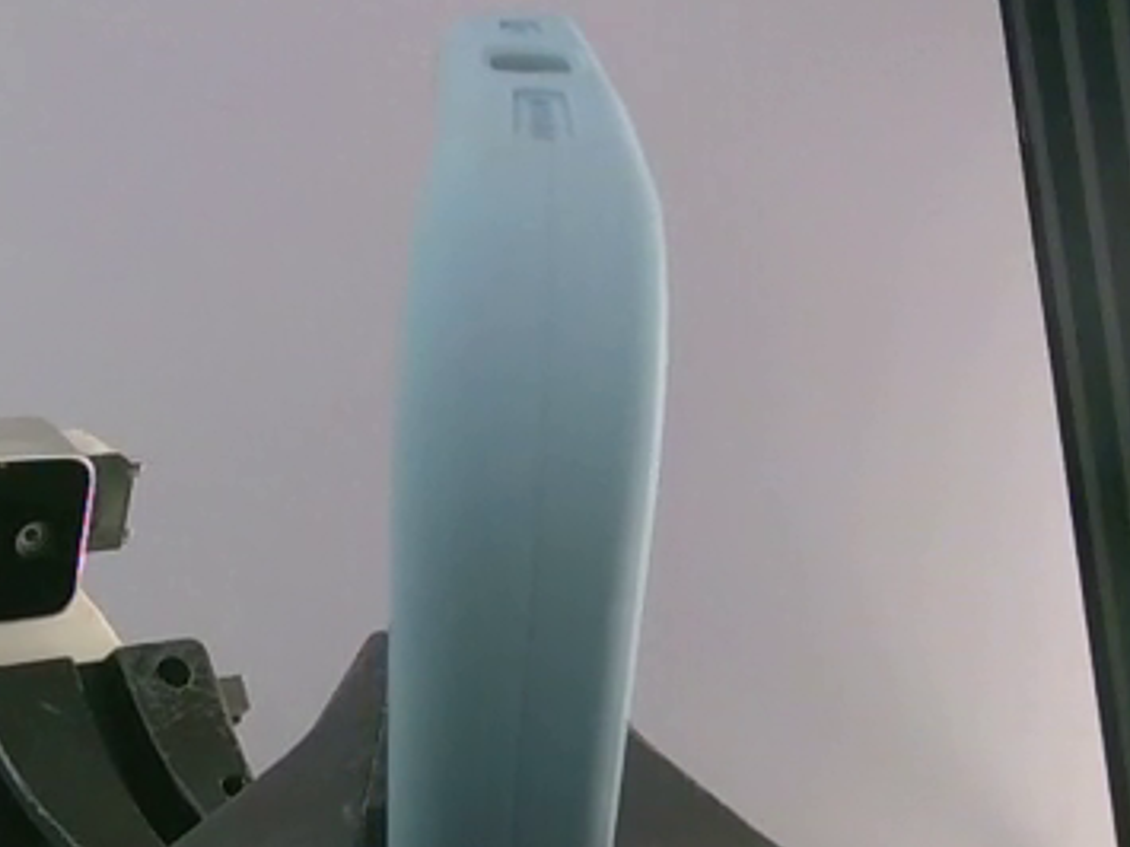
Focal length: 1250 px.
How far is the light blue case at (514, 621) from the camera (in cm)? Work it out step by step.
Physical size: about 1.4 cm
Endpoints: (392, 612), (636, 630)
Size in the image = sqrt((636 - 392)^2 + (630 - 612)^2) = 245 px
Depth = focal length * physical size / size in the image = 1250 * 1.4 / 245 = 7.1 cm
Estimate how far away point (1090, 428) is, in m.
2.605
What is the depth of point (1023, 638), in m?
0.935
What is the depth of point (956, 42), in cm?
84.2
